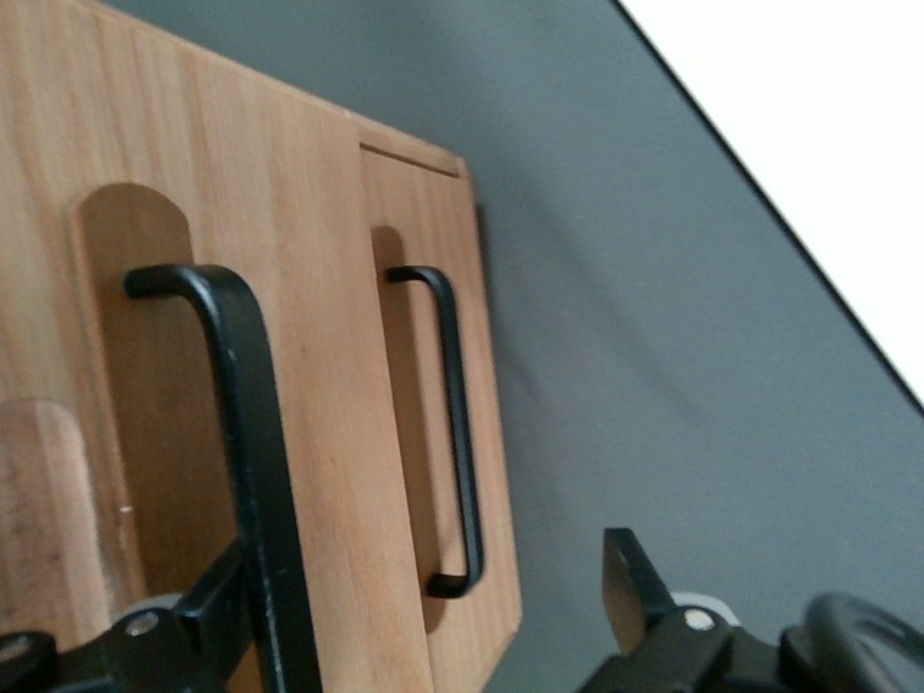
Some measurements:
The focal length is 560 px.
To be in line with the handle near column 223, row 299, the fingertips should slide 4.3 cm to the left.
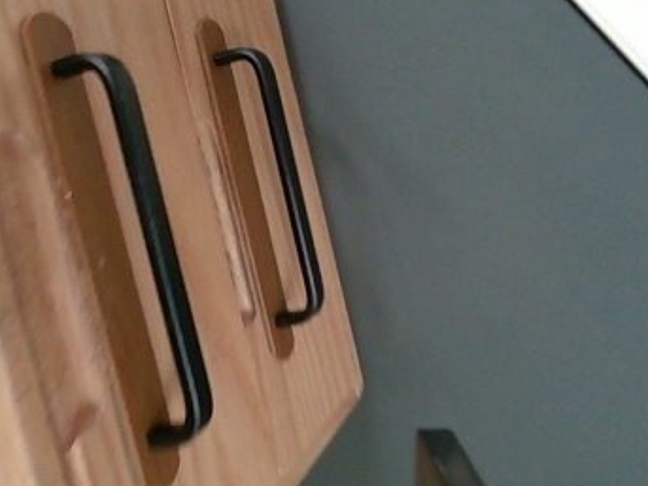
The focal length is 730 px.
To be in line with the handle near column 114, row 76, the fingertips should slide 4.1 cm to the left.
